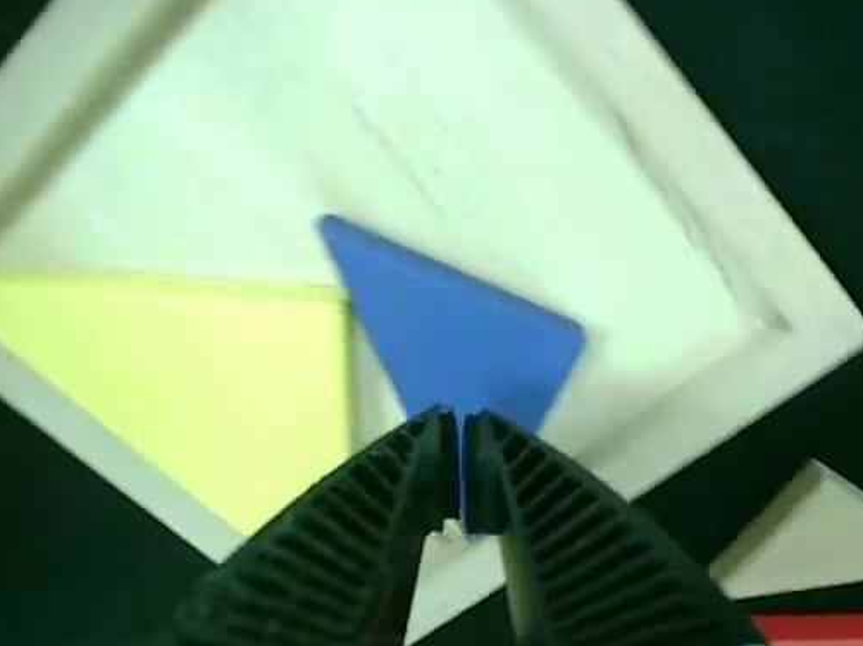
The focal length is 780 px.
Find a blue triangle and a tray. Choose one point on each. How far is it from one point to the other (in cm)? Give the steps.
Blue triangle: at (457, 338), depth ≈ 13.2 cm
Tray: at (696, 233), depth ≈ 12.9 cm
Gap across the image ≈ 4.3 cm
Depth gap = 13.2 − 12.9 = 0.3 cm
Distance = √(gap across the image² + depth gap²) = √(4.3² + 0.3²) = 4.3 cm
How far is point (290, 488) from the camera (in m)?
0.15
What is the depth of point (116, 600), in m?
0.16
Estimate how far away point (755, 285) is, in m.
0.13
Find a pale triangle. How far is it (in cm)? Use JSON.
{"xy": [829, 534], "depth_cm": 14.9}
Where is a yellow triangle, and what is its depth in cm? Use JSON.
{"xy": [190, 381], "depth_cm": 13.7}
